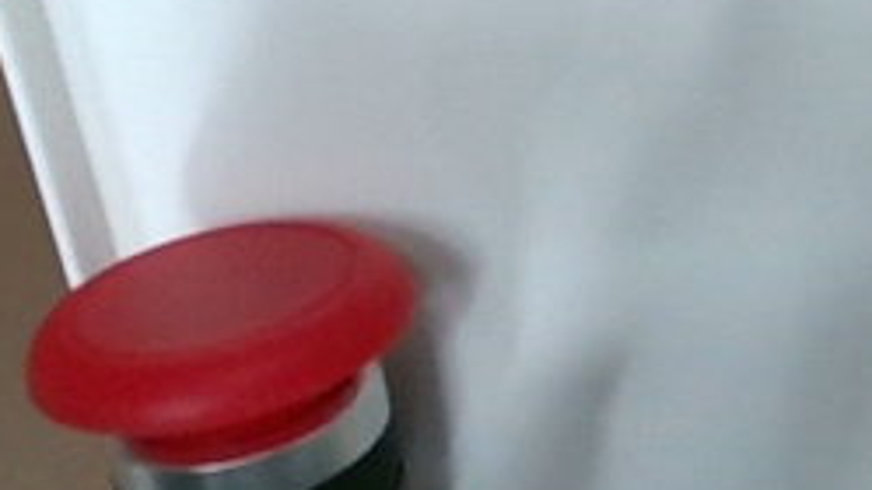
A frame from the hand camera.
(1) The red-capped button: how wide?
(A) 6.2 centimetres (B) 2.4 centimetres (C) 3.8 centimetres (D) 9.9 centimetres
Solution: C
